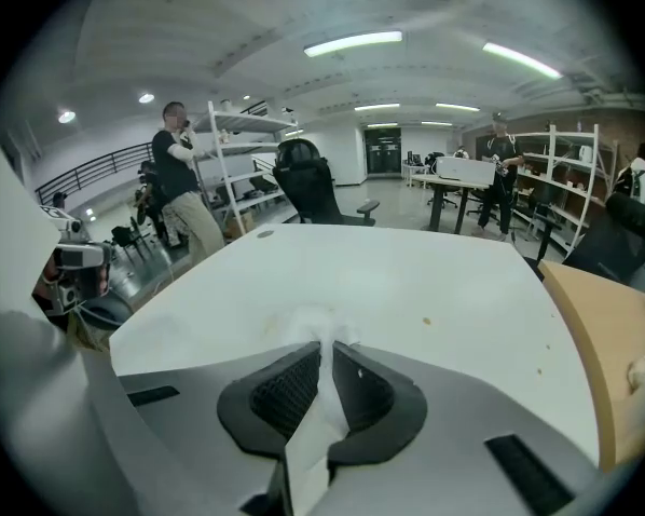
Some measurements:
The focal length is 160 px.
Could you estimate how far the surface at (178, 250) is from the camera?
approx. 2.13 m
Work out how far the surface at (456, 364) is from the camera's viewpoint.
approx. 0.12 m
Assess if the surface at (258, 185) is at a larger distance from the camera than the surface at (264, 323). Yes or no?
yes
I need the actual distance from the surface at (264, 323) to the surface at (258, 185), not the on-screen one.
approx. 3.61 m
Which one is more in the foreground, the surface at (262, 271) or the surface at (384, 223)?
the surface at (262, 271)
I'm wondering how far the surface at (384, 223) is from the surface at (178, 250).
approx. 3.32 m
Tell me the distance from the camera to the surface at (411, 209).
approx. 2.97 m
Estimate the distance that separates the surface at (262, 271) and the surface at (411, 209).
approx. 3.40 m
